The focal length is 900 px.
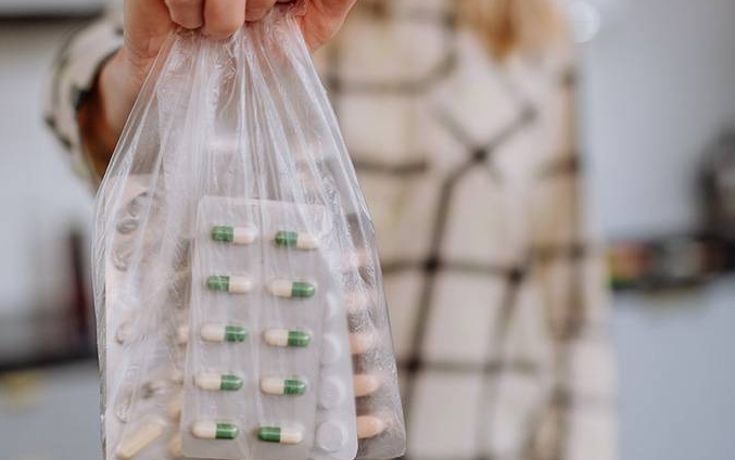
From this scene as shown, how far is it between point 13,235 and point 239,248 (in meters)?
1.85

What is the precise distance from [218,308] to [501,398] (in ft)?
2.04

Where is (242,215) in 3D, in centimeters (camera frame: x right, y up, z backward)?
(-5, 1, -34)

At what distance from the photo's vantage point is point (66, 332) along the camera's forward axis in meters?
1.71

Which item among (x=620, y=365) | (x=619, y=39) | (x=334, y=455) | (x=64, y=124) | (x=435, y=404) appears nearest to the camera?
(x=334, y=455)

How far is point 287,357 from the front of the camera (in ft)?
1.14

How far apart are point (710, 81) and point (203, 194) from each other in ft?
8.30

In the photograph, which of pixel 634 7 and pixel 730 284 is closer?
pixel 730 284

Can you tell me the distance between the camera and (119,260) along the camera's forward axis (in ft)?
1.16

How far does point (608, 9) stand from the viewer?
2.19 meters

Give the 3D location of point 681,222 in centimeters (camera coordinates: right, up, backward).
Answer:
(91, 2, -260)

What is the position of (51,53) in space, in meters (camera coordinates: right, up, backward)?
(-0.71, 0.40, -2.03)

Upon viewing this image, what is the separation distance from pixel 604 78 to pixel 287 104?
2239mm

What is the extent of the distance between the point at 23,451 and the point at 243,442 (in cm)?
139

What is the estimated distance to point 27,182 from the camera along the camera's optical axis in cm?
204

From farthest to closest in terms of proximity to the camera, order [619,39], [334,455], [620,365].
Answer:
[619,39] → [620,365] → [334,455]

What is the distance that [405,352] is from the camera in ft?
2.91

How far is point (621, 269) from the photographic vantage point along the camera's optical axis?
6.55 ft

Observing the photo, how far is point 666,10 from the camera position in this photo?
2.54 meters

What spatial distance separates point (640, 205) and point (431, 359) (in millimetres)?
1815

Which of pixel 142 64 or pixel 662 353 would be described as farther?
pixel 662 353

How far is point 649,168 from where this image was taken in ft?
8.38

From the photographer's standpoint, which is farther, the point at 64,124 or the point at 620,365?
the point at 620,365
